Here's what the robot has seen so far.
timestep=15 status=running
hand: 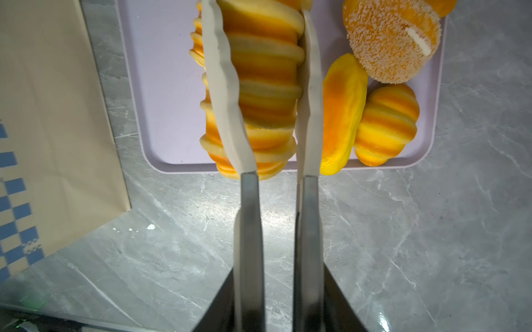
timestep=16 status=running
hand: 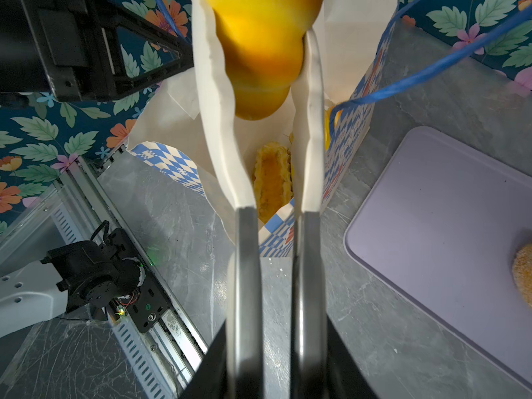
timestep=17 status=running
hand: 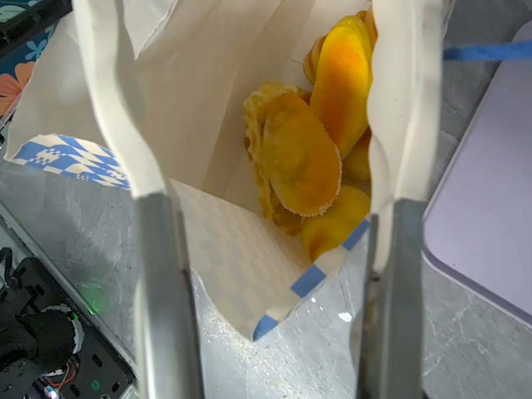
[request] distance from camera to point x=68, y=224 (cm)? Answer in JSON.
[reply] {"estimate_cm": 48.0}
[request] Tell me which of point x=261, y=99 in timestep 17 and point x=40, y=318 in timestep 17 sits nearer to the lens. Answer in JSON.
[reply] {"estimate": "point x=261, y=99 in timestep 17"}
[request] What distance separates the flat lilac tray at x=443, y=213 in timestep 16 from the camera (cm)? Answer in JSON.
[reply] {"estimate_cm": 36.9}
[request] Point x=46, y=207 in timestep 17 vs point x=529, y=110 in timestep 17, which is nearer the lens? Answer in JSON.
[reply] {"estimate": "point x=529, y=110 in timestep 17"}
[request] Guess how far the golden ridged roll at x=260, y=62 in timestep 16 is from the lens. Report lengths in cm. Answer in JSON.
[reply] {"estimate_cm": 9.1}
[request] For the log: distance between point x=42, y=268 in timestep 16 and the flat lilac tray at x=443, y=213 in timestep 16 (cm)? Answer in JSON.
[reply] {"estimate_cm": 60.0}
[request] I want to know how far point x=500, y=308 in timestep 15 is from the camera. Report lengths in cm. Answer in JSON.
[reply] {"estimate_cm": 28.1}
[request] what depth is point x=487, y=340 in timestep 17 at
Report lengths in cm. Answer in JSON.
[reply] {"estimate_cm": 35.3}
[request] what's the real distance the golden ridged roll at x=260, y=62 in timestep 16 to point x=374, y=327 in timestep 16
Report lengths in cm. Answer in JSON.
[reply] {"estimate_cm": 40.7}
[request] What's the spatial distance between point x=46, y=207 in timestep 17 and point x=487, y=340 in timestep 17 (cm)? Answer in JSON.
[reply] {"estimate_cm": 52.3}
